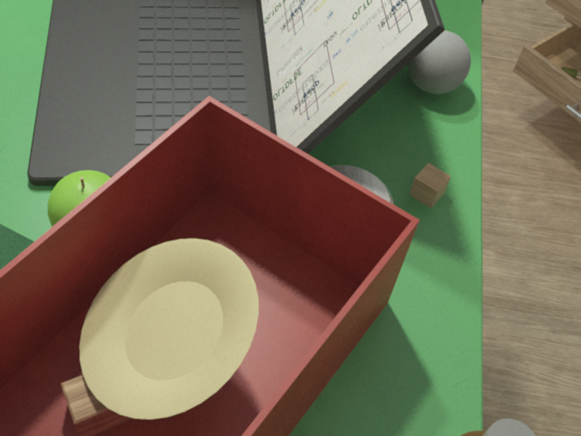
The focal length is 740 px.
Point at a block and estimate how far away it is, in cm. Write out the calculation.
Pixel: (429, 185)
Opposite edges: (419, 201), (439, 169)
Apparent span = sqrt((439 - 419)^2 + (201 - 169)^2) = 38 px
Actual span ≈ 3.5 cm
Depth = focal length * actual span / apparent span = 740 * 3.5 / 38 = 68.2 cm
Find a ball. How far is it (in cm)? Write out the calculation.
Pixel: (441, 65)
Opposite edges: (419, 87), (466, 45)
Apparent span = sqrt((466 - 419)^2 + (87 - 45)^2) = 63 px
Actual span ≈ 6.3 cm
Depth = focal length * actual span / apparent span = 740 * 6.3 / 63 = 74.0 cm
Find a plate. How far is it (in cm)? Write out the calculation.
Pixel: (168, 328)
Opposite edges: (98, 399), (239, 258)
Apparent span = sqrt((239 - 98)^2 + (399 - 258)^2) = 199 px
Actual span ≈ 14.0 cm
Depth = focal length * actual span / apparent span = 740 * 14.0 / 199 = 52.1 cm
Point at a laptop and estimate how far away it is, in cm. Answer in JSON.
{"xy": [217, 53], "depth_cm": 79.6}
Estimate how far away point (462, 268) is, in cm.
66.9
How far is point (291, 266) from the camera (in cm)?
65.0
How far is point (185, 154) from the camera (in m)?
0.612
